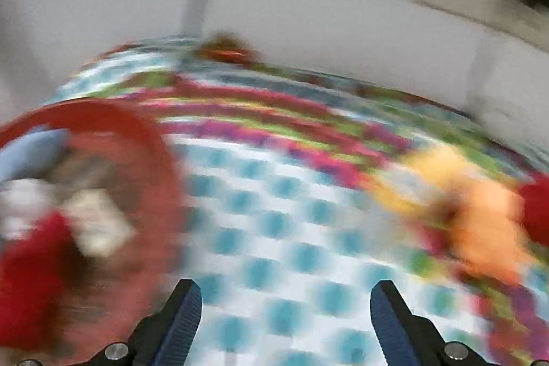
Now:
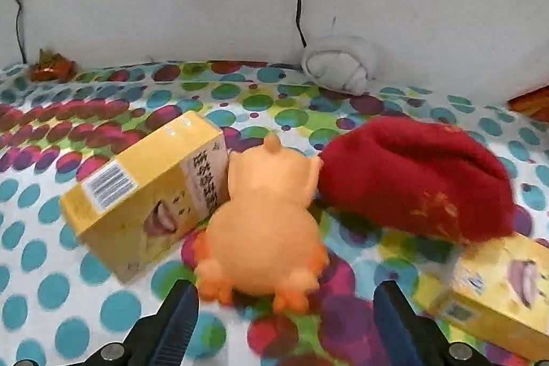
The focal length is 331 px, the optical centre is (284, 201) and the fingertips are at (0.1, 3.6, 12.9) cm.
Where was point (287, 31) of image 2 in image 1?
[465, 85]
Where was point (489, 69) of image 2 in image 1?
out of view
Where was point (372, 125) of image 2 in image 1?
out of view
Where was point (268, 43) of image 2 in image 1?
[445, 89]
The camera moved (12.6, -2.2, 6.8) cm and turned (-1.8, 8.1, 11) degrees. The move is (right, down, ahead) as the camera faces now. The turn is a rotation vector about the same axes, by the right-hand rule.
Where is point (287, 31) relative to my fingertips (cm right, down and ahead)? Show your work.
Same point in image 1: (465, 85)
Lens distortion: too large to triangulate
Estimated depth ≈ 26.3 cm
Right of the camera ≈ 0.3 cm
Down from the camera ≈ -15.0 cm
From the fingertips = (right, down, depth) − fingertips = (0.3, -15.0, 26.3) − (0.1, 3.6, 12.9) = (0.2, -18.6, 13.4) cm
Between the fingers? no
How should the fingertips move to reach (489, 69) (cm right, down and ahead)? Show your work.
Same point in image 1: out of view, so can't triangulate
Estimated depth ≈ 24.1 cm
Right of the camera ≈ 18.7 cm
Down from the camera ≈ -12.0 cm
From the fingertips = (right, down, depth) − fingertips = (18.7, -12.0, 24.1) − (0.1, 3.6, 12.9) = (18.6, -15.6, 11.2) cm
Between the fingers? no
